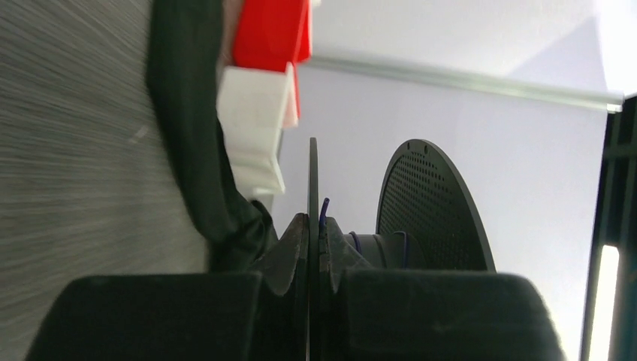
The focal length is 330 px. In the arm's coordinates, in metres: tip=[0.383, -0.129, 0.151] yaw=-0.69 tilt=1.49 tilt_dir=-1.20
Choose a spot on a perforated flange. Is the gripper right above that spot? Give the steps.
Perforated flange: at (427, 210)
Going straight down, the gripper lands at: (313, 221)
Gap right in the image ≈ 0.012 m
Gap up in the image ≈ -0.015 m (as if seen from straight overhead; perspective puts the point's pixel above the landing spot)
Image right, in the arm's axes = (cos(yaw), sin(yaw)) = (cos(-0.69), sin(-0.69)) = (0.771, -0.637)
Image up, in the arm's axes = (-sin(yaw), cos(yaw)) = (0.637, 0.771)
Move = gap right × image right + gap up × image up = 0.012 × (0.771, -0.637) + (-0.015) × (0.637, 0.771) = (0.000, -0.019) m
Goal = tip + move = (0.383, -0.129) + (0.000, -0.019) = (0.383, -0.148) m
Length of the move = √(0.000² + (-0.019)²) = 0.019 m
Lined up (within 0.02 m)? 0.019 < 0.02, so yes
